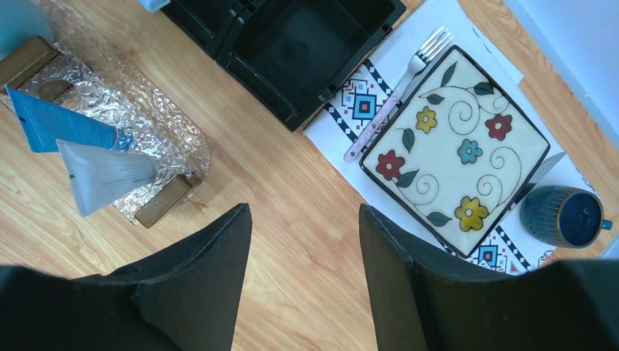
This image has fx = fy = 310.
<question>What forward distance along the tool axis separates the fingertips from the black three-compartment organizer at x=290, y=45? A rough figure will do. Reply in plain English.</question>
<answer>30 cm in the pointing direction.</answer>
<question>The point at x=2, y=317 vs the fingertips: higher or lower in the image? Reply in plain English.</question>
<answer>In the image, the point at x=2, y=317 appears lower than the fingertips.</answer>
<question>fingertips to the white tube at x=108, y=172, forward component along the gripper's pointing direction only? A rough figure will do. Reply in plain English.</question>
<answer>I'd say 6 cm.</answer>
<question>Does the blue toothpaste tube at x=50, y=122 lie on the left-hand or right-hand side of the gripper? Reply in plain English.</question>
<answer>Pretty sure it's left.</answer>
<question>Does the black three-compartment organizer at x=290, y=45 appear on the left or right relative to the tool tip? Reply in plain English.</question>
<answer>Left!</answer>
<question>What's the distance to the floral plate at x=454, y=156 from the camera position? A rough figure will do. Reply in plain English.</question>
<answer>Close to 43 cm.</answer>
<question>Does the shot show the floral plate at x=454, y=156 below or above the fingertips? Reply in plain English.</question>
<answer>The floral plate at x=454, y=156 appears above the fingertips in the shot.</answer>
